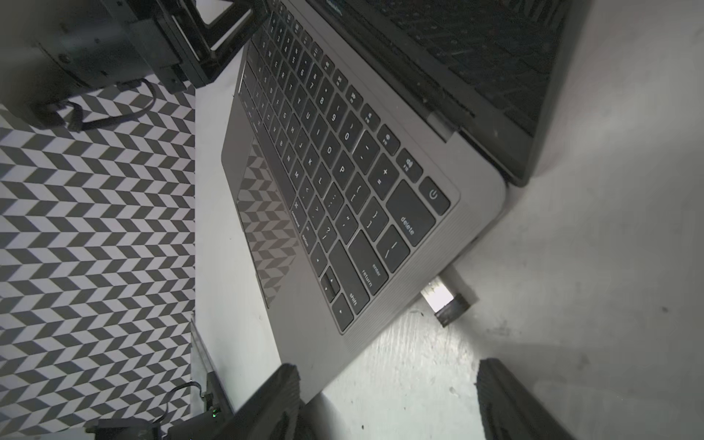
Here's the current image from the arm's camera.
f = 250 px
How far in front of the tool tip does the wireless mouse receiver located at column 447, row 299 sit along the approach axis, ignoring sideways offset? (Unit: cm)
approx. 1.8 cm
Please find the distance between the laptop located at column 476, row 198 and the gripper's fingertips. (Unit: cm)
approx. 7.4 cm
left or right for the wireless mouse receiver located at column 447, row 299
right
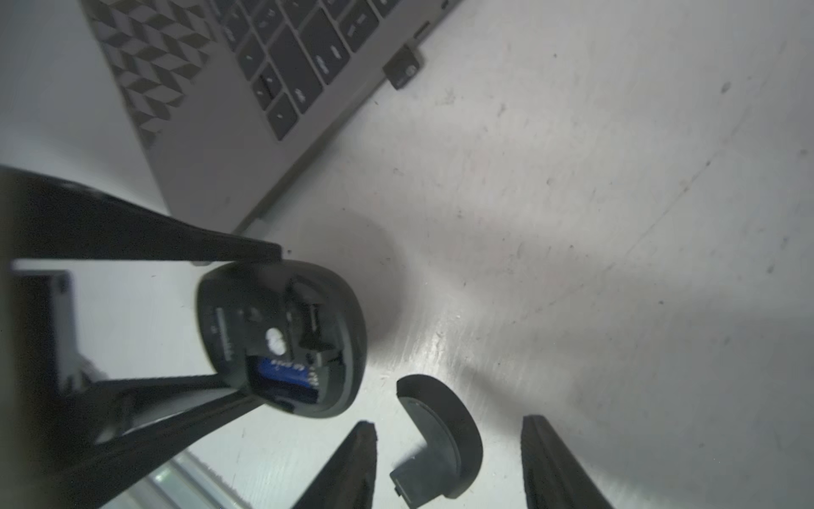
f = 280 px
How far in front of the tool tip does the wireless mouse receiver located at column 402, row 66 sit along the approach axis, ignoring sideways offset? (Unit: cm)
approx. 8.7 cm
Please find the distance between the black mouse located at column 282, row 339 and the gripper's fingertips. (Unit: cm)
approx. 7.1 cm
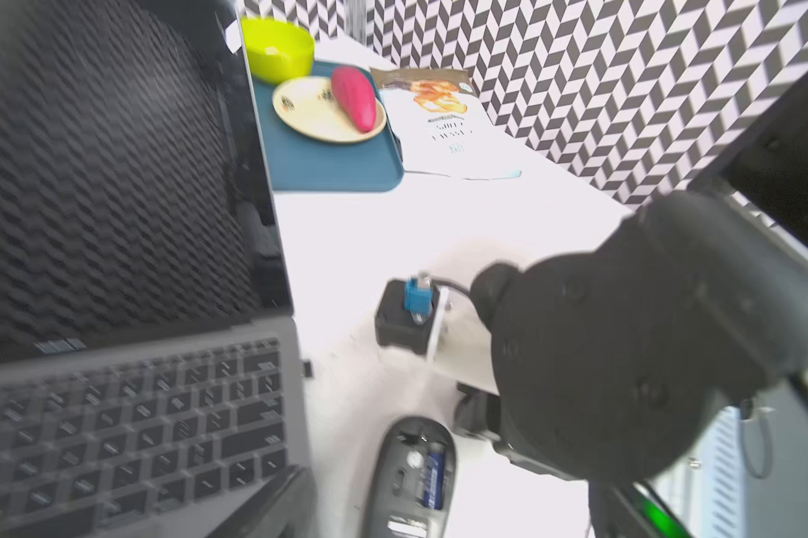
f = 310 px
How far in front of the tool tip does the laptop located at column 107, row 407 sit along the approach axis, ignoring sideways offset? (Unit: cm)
approx. 8.9 cm
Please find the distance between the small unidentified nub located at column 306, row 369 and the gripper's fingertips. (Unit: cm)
approx. 18.8 cm
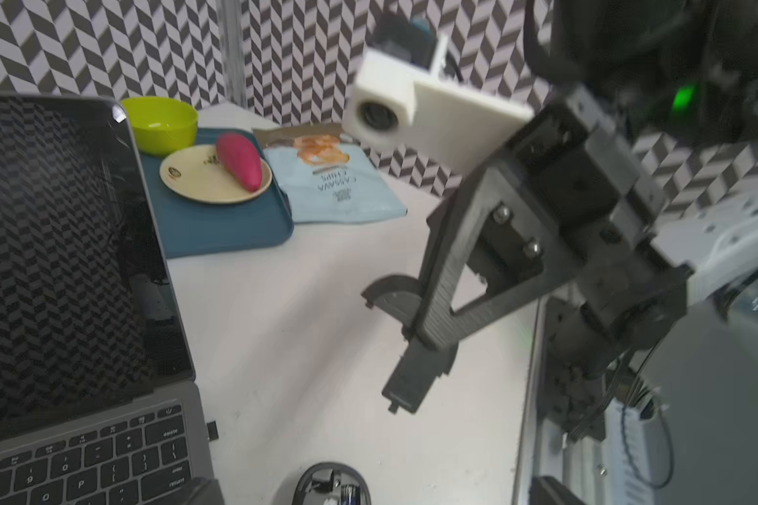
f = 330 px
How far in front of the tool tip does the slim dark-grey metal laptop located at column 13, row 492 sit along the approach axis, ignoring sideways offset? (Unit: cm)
approx. 7.5 cm
